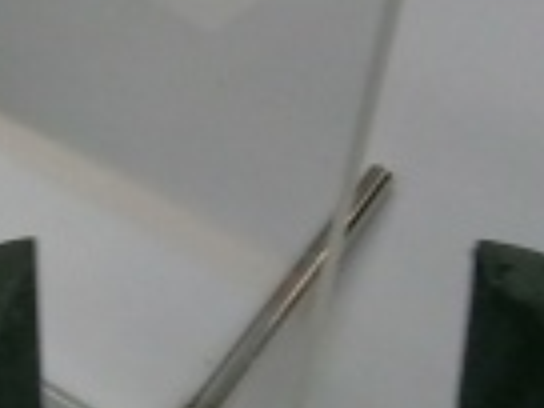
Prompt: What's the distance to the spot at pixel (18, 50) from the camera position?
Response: That's 19.3 cm.

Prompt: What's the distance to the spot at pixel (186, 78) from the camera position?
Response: That's 18.8 cm.

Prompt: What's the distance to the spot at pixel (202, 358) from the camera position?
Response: That's 15.0 cm.

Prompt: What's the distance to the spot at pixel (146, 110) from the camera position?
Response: That's 18.3 cm.

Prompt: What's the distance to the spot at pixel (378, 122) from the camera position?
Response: That's 18.0 cm.

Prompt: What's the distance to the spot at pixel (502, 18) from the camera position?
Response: That's 19.6 cm.

